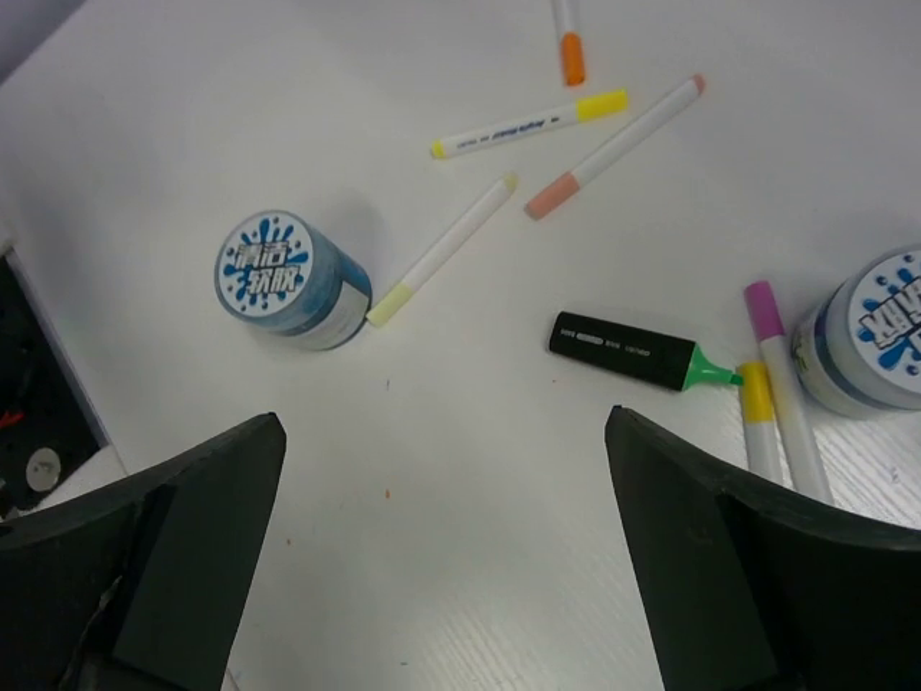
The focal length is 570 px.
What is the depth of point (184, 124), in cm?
43.7
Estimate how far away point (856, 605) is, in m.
0.054
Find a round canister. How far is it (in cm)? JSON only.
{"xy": [285, 281], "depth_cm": 30.2}
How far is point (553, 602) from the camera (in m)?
0.292
